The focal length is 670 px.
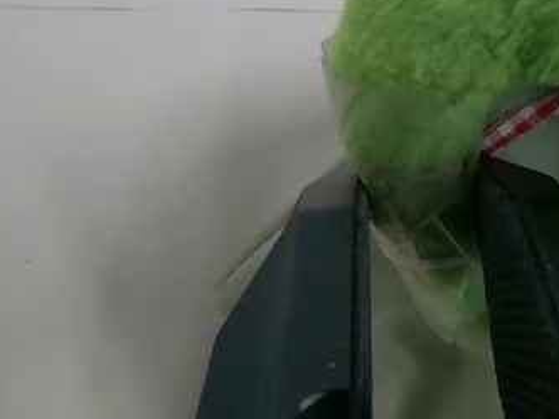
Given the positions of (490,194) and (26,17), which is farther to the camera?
(26,17)

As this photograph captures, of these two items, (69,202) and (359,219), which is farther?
(69,202)

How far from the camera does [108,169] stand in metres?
0.196

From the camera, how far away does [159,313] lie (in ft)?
0.567

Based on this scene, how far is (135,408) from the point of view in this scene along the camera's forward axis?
0.156 meters

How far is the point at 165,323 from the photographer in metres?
0.172

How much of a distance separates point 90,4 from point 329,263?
7.91 inches

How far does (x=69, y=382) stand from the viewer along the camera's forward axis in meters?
0.153

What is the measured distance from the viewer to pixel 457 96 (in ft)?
0.255

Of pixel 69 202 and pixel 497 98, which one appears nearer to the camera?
pixel 497 98

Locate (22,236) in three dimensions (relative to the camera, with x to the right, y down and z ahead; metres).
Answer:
(-0.062, 0.006, 0.171)

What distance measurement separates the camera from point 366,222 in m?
0.078

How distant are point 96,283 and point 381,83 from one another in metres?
0.113

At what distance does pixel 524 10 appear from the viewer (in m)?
0.071

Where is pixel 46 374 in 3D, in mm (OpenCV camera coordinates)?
(-49, 35, 152)

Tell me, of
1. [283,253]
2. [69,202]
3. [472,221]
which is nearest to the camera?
[283,253]

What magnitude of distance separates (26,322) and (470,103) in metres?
0.119

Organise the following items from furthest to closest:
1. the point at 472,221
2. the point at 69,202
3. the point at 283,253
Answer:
the point at 69,202, the point at 472,221, the point at 283,253

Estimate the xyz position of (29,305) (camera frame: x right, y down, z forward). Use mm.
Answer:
(-56, 21, 161)

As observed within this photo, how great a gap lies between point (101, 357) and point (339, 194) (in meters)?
0.098

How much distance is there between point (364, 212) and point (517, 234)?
1.8 cm

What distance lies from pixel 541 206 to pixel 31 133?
0.155 m

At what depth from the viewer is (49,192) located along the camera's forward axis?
7.18 inches
